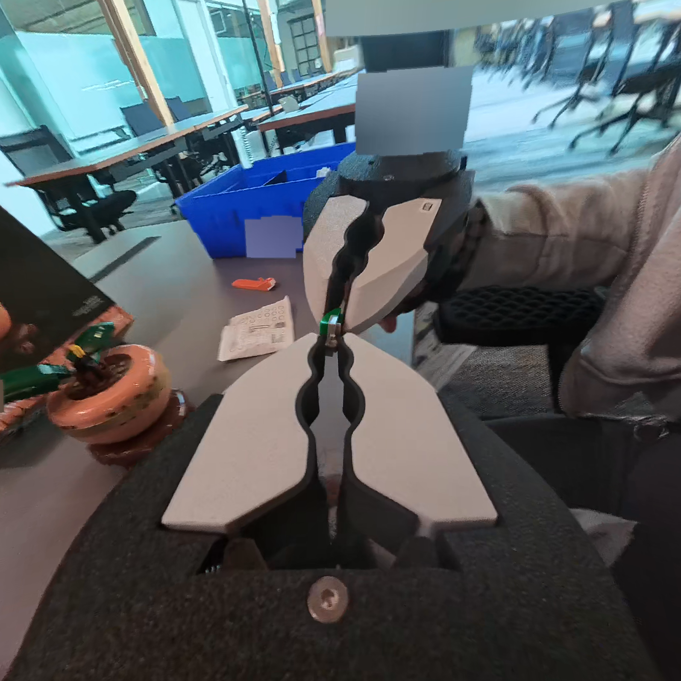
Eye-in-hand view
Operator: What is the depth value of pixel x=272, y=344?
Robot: About 0.349 m
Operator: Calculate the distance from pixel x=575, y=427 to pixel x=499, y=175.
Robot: About 2.961 m
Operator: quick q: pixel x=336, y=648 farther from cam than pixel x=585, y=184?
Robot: No
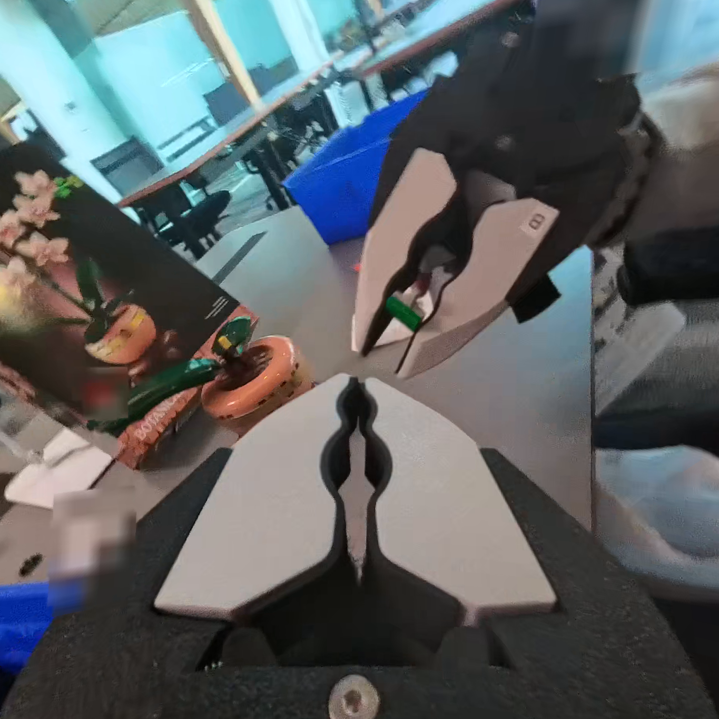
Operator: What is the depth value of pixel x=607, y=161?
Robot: About 0.180 m
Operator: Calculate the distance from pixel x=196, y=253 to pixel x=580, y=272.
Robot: About 2.720 m
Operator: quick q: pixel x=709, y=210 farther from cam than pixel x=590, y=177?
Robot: Yes
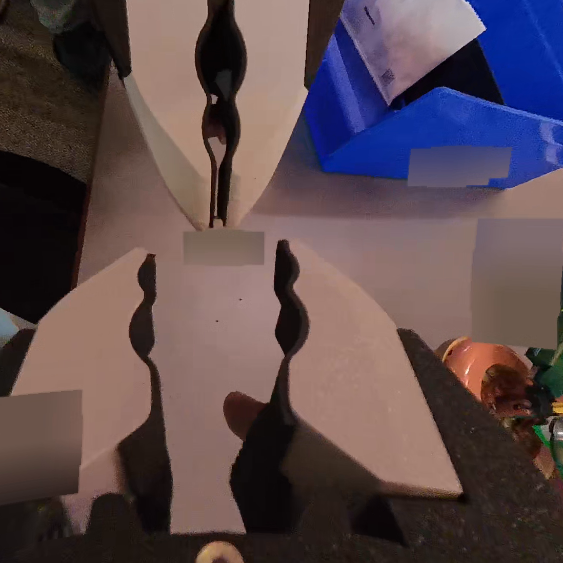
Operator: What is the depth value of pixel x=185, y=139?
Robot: About 0.130 m
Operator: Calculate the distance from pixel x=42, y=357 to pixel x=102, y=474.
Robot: About 0.030 m
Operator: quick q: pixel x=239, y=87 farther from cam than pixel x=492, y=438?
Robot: Yes
